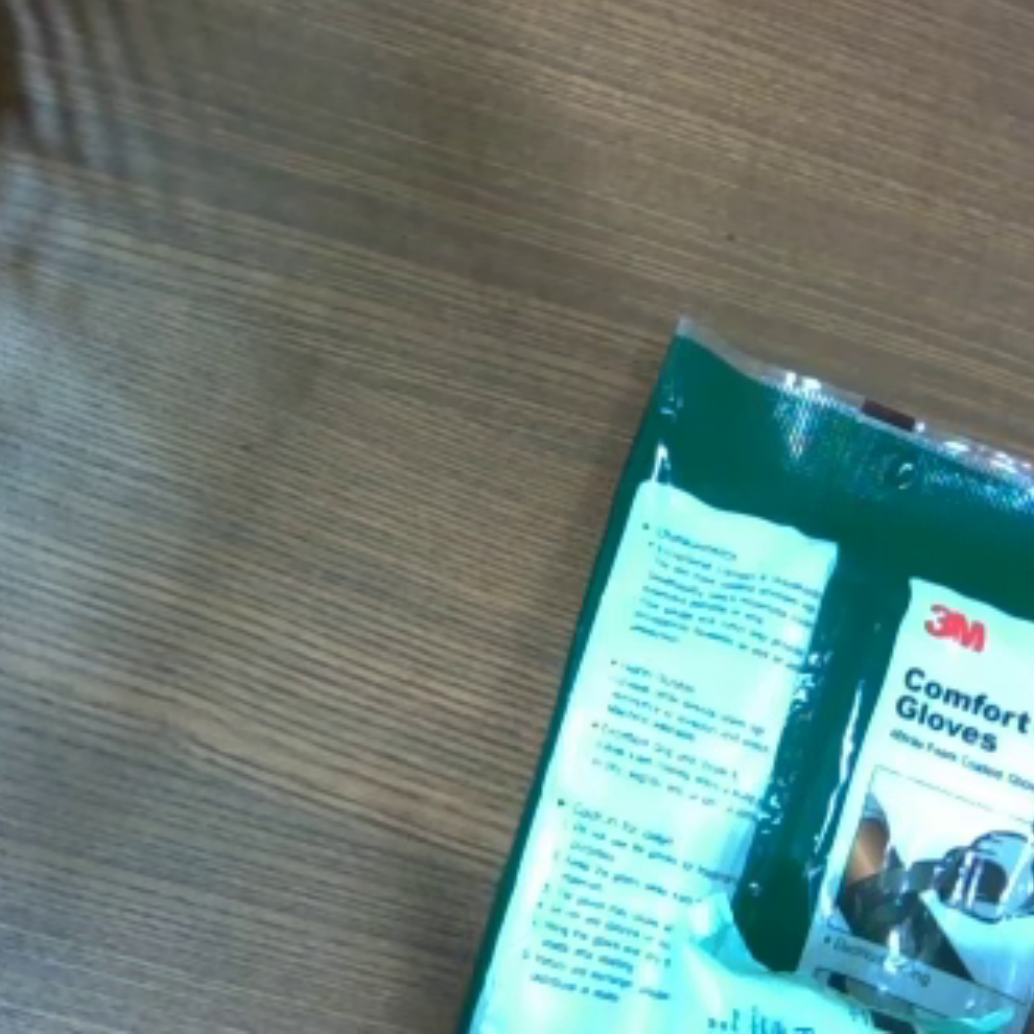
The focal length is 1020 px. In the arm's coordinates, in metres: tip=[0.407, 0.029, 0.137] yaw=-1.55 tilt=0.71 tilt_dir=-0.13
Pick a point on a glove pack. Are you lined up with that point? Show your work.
Glove pack: at (853, 722)
Going straight down, the gripper lands at: (425, 766)
Error right in the picture: about 0.099 m
Error up in the picture: about 0.011 m
Picture right, in the arm's axes = (cos(yaw), sin(yaw)) = (cos(-1.55), sin(-1.55)) = (0.021, -1.000)
Picture up, in the arm's axes = (-sin(yaw), cos(yaw)) = (1.000, 0.021)
Move = error right * picture right + error up * picture up = 0.099 * (0.021, -1.000) + 0.011 * (1.000, 0.021) = (0.013, -0.099) m
Target = tip + move = (0.407, 0.029) + (0.013, -0.099) = (0.420, -0.070) m
Length of the move = sqrt(0.013^2 + (-0.099)^2) = 0.100 m
Lined up (within 0.02 m)? 0.100 >= 0.02, so no
